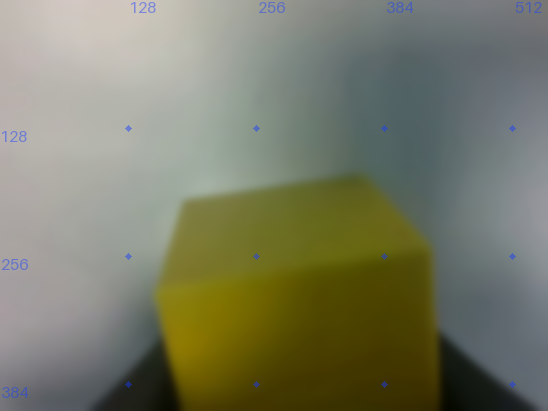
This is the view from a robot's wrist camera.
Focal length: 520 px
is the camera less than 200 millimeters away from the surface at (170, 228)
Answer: Yes.
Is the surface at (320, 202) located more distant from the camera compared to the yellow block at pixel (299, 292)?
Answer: Yes.
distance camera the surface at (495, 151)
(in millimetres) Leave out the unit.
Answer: 117
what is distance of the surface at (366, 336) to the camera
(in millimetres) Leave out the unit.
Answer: 81
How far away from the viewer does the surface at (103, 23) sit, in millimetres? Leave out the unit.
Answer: 100
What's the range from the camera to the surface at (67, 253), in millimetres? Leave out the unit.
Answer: 113
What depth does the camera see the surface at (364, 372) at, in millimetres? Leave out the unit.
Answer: 83
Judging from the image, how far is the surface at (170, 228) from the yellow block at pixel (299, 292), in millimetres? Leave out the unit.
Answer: 45
